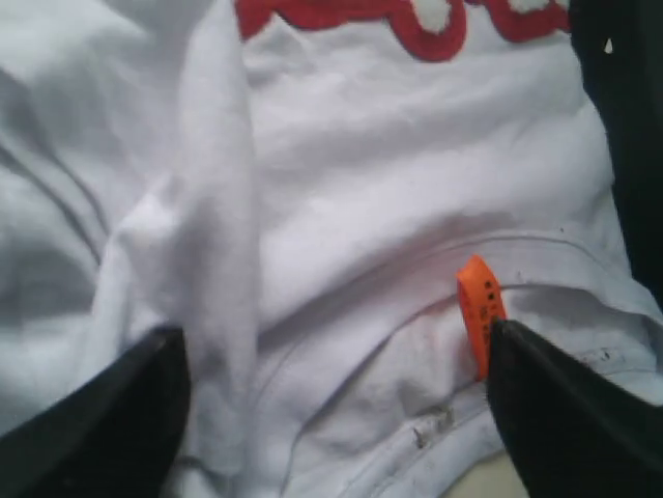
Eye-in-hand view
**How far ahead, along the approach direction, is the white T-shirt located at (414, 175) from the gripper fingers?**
6.8 centimeters

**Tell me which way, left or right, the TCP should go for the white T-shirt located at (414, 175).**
right

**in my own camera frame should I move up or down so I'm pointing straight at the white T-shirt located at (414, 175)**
up

